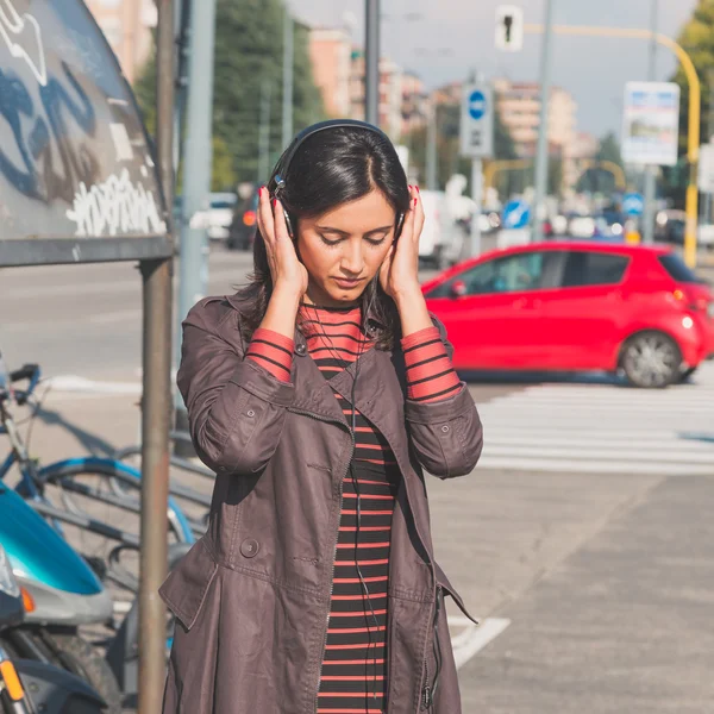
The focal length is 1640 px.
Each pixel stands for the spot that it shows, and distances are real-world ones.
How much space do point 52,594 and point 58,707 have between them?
0.45m

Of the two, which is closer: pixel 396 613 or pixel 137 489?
pixel 396 613

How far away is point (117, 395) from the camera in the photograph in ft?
47.1

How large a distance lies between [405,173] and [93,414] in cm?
1032

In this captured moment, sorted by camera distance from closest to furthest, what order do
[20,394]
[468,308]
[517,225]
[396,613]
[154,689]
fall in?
1. [396,613]
2. [154,689]
3. [20,394]
4. [468,308]
5. [517,225]

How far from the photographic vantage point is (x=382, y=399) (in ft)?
9.13

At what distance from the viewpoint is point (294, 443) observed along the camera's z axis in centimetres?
273

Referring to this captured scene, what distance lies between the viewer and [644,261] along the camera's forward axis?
16.4 meters

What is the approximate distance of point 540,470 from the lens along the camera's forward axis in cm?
1111

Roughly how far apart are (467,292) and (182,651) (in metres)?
13.8

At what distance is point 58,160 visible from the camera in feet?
10.4

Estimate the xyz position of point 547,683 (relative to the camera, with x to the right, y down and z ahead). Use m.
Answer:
(0.67, 1.15, 5.76)

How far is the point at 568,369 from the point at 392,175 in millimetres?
13988

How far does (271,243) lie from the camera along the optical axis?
2.80m

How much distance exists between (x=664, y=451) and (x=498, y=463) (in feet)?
5.00

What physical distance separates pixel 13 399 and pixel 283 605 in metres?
2.81

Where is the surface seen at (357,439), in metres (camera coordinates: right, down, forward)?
(0.00, 0.14, 2.76)

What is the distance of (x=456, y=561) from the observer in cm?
795

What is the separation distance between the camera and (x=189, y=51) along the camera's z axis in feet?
36.0

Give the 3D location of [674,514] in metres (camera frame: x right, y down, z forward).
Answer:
(1.81, 0.90, 9.36)

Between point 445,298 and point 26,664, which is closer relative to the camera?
point 26,664

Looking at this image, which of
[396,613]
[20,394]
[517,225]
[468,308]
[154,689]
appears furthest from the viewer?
[517,225]

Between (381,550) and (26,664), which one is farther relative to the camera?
(26,664)
